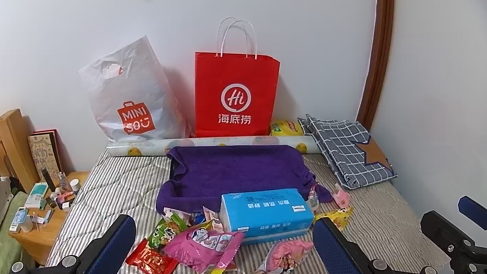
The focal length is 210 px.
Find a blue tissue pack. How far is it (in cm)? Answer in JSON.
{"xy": [270, 215], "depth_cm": 34.4}
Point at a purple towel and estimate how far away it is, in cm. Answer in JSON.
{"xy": [205, 173], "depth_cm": 52.8}
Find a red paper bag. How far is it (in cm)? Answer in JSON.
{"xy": [236, 87], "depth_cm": 56.6}
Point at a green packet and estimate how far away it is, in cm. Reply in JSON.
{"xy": [168, 227], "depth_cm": 32.0}
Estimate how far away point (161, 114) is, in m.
0.545
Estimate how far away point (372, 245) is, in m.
0.339
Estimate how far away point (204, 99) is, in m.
0.578
